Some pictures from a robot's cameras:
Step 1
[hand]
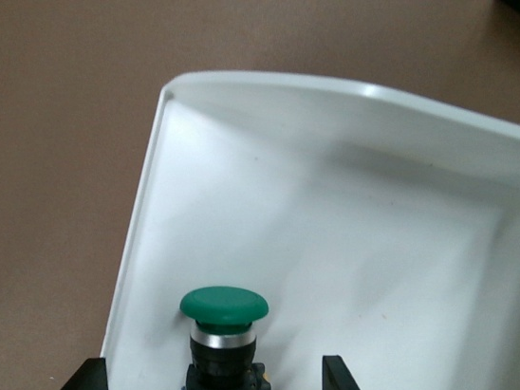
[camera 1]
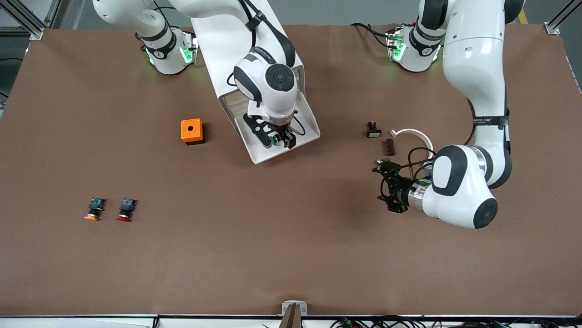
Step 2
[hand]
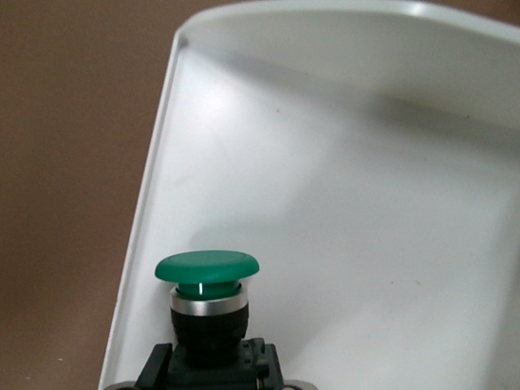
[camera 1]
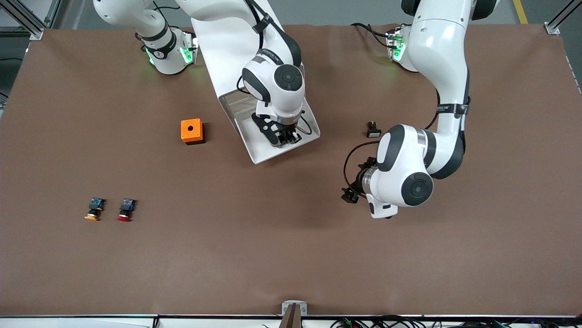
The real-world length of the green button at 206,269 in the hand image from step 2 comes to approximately three centimetres.
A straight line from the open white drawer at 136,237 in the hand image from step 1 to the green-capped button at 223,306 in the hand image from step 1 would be six centimetres long.
